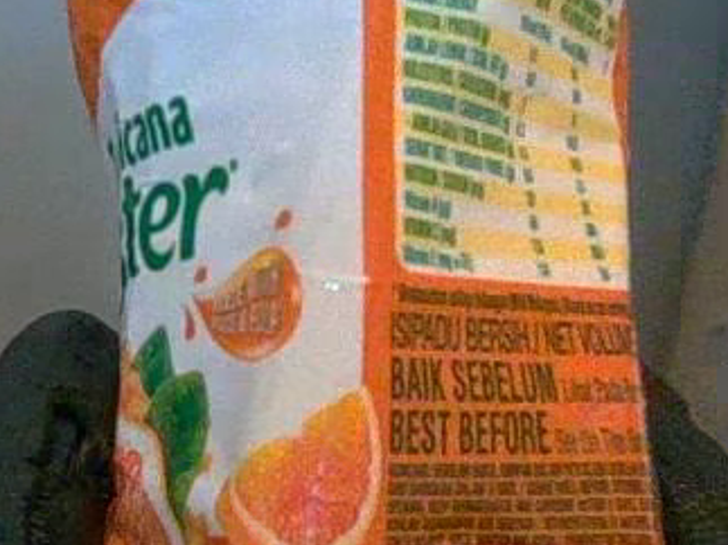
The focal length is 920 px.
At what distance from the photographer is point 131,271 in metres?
0.07

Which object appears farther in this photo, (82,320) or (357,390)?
(82,320)

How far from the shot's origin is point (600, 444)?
0.221ft

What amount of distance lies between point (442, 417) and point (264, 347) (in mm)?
13

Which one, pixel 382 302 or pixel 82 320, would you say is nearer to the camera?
pixel 382 302

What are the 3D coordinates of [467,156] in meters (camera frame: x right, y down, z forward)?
(0.007, -0.008, 0.067)

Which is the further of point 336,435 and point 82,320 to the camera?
point 82,320

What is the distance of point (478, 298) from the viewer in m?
0.07

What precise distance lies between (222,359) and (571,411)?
25 millimetres

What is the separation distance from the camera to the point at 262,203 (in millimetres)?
65

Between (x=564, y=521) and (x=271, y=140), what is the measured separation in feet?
0.11

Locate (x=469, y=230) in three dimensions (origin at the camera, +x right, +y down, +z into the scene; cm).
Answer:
(0.7, -0.3, 6.6)

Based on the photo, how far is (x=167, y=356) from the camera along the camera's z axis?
67mm

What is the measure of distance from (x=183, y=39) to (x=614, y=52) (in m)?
0.04

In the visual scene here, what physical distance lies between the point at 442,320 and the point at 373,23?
0.070 ft

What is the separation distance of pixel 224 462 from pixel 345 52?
30 millimetres

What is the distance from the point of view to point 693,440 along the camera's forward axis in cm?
7.9

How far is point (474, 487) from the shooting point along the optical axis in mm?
63

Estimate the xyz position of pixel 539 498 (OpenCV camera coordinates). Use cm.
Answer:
(1.2, 1.5, 6.5)

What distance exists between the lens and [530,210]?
6.9 centimetres

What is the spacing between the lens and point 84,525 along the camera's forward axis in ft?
0.21
